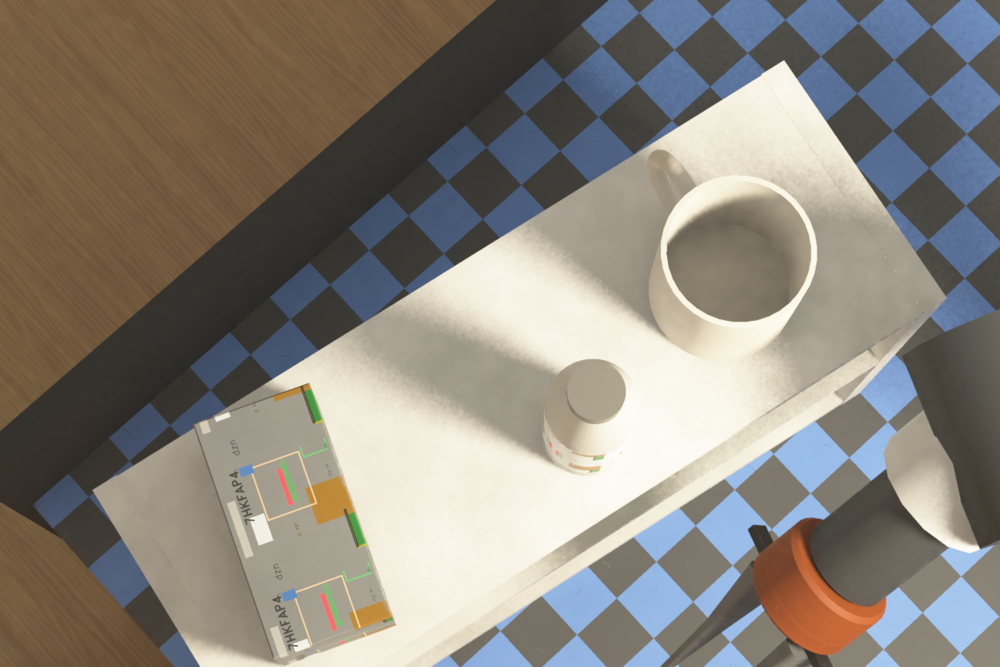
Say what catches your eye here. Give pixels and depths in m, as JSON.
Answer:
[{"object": "bottle", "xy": [590, 416], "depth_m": 1.239}, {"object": "mug", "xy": [726, 261], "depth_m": 1.398}]

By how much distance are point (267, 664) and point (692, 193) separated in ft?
1.153

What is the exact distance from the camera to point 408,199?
175.6 cm

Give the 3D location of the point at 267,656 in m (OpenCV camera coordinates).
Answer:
(-0.129, 0.179, 1.360)

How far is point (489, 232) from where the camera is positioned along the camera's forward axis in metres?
1.751

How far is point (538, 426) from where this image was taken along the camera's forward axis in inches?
54.50

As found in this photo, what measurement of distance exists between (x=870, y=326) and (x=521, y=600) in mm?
399

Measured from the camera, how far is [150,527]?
1373mm

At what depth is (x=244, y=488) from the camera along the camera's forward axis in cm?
130.5

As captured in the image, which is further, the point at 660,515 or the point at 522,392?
the point at 660,515

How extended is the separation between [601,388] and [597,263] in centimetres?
17.4

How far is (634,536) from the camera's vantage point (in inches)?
67.26

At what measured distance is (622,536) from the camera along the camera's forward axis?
1695 millimetres

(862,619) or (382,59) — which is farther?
(382,59)

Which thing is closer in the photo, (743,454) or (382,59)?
(743,454)

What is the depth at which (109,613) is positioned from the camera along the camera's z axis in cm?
237.2

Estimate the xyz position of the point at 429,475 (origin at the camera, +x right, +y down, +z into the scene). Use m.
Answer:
(-0.040, 0.080, 1.379)

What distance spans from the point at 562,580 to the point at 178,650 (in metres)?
0.271
